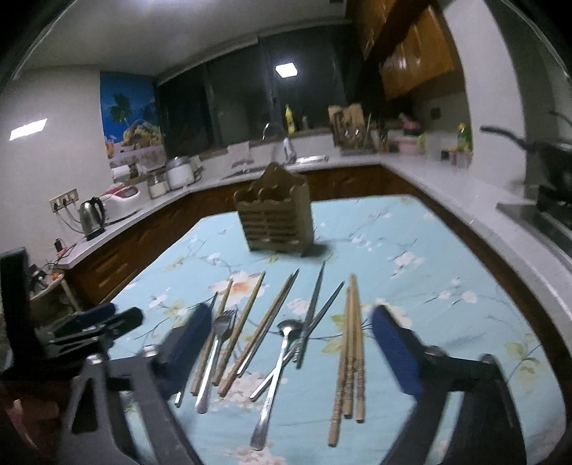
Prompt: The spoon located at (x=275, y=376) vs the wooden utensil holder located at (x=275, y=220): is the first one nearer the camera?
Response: Yes

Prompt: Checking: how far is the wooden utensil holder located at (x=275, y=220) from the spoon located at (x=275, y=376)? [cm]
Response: Approx. 29.3 cm

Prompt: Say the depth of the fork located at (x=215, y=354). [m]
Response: Approx. 0.247 m

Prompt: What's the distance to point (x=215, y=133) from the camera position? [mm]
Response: Approx. 2010 mm

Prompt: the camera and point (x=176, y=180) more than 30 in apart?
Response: Yes

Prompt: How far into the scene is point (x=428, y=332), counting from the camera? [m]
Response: Approx. 0.212 m

